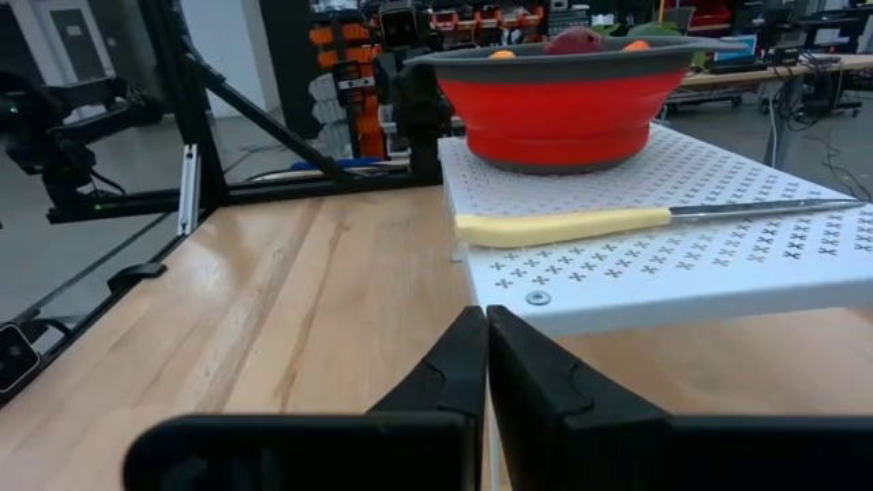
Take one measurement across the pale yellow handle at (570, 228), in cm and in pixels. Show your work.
Physical size ≈ 10.3 cm
Edges: (456, 232), (659, 225)
Size in pixels = √((659 - 456)² + (232 - 225)²) = 203 px
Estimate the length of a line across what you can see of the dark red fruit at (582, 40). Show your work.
Physical size ≈ 3.4 cm
Edges: (551, 40), (602, 40)
Size in pixels = 602 - 551 = 51 px
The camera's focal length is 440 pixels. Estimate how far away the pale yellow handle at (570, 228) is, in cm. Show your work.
Depth = focal length · physical size / size in pixels = 440 · 10.3 / 203 = 22.3 cm
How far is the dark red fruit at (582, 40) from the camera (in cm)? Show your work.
Depth = focal length · physical size / size in pixels = 440 · 3.4 / 51 = 29.3 cm
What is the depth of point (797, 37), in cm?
303.9
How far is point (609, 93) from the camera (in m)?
0.257
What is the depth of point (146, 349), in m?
0.395
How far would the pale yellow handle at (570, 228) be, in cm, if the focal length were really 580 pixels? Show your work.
Depth = focal length · physical size / size in pixels = 580 · 10.3 / 203 = 29.4 cm
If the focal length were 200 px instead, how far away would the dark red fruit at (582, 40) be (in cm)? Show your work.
Depth = focal length · physical size / size in pixels = 200 · 3.4 / 51 = 13.3 cm
